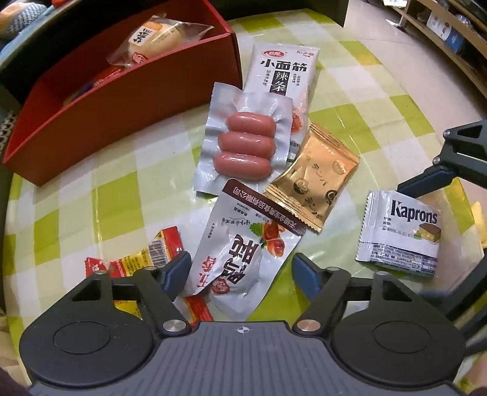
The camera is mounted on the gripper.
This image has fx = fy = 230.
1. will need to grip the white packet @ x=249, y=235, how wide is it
~0.06 m.
